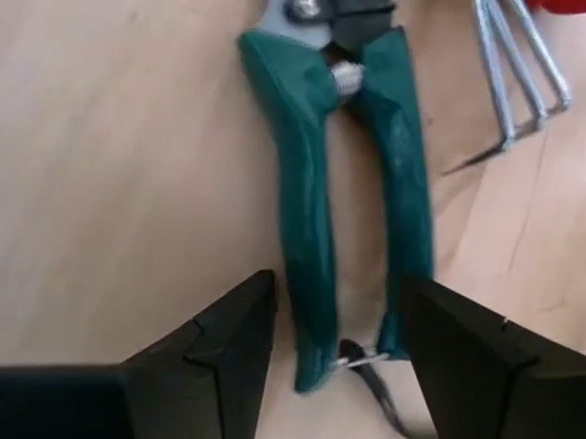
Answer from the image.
Query: From the camera, how far is the point at column 512, row 294? Use cm. Digits only.
Result: 14.9
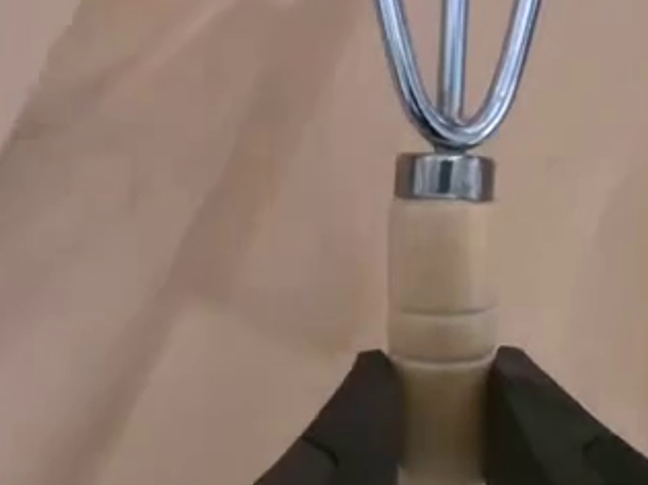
Query: From the camera, how far is the point at column 548, row 395? Use cm. Digits only.
Result: 8.3
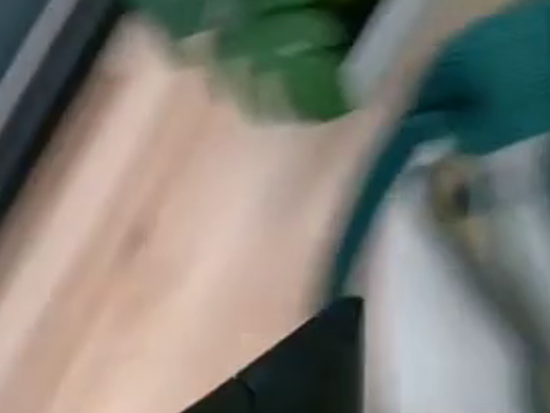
Query: From the camera, how far is the point at column 158, row 158? Use cm. Digits only.
Result: 33.5
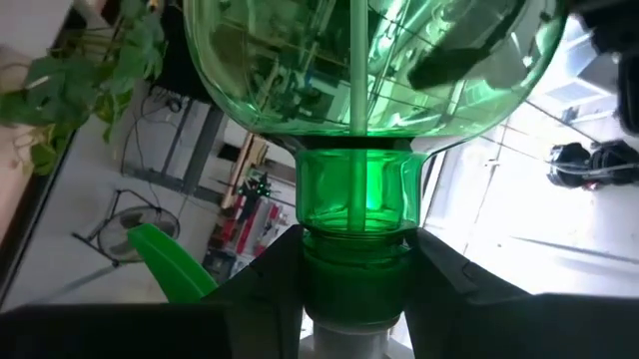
Query: From the camera, how far is the point at column 504, row 166? Use cm. Digits only.
Result: 252.6
